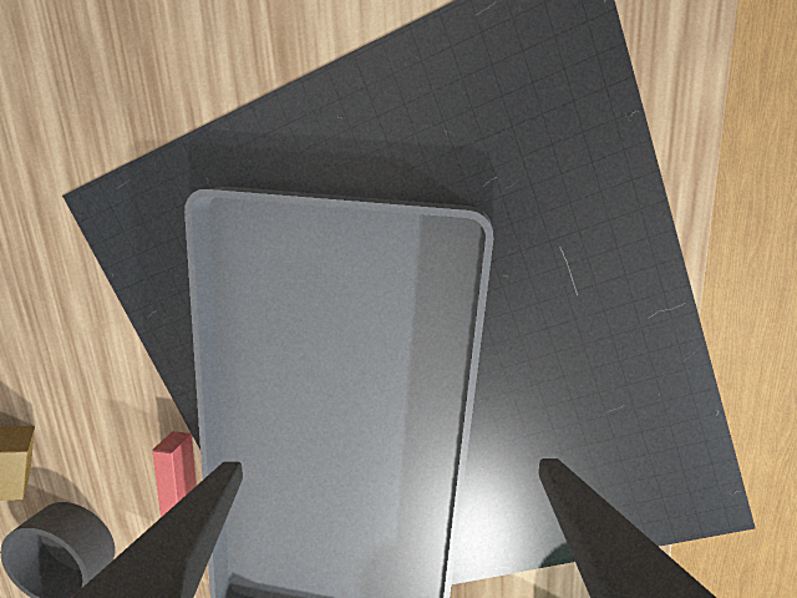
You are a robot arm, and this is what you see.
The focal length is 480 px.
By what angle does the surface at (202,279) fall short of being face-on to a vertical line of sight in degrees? 89
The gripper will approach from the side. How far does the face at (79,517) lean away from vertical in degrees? 5
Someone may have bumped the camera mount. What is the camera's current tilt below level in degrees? 71
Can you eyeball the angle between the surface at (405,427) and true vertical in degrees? 90
